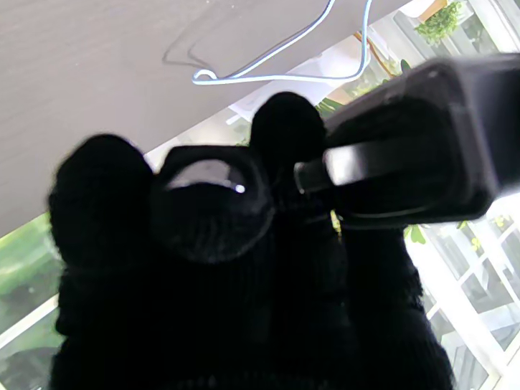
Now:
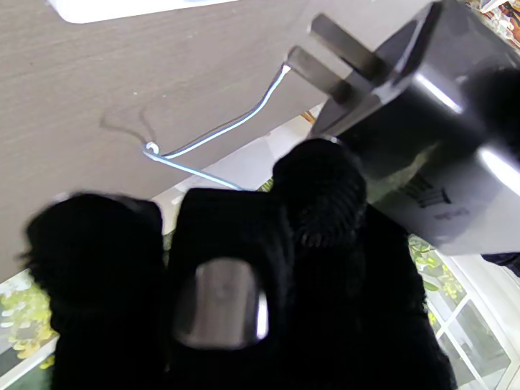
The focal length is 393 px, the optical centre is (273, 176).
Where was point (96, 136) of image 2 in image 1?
[168, 48]
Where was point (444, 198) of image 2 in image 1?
moved
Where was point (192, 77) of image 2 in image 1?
out of view
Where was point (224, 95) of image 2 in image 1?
[286, 7]
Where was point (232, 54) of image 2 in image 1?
out of view
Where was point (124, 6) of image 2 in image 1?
out of view
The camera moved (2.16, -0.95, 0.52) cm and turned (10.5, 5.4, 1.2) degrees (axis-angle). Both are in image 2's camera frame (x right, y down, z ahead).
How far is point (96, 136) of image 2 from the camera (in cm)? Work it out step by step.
Same point in image 1: (168, 48)
Lens distortion: small
Corrected for the turn = (168, 48) rotated by (-10.5, -5.4, -1.2) degrees = (130, 124)
Disparity in x = 130 - 96 = 34 px
Pixels from centre = 130 - 273 = -143 px
Depth = (focal length × move right - pixels from centre × move ahead) / disparity = (393 × 2.16 - (-143) × 0.52) / 34 = (848.88 - (-74.36)) / 34 = 923.24 / 34 = 27.2 cm
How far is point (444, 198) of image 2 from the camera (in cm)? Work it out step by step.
Same point in image 1: it moved, so can't triangulate
Depth by eye ≈ 10.0 cm
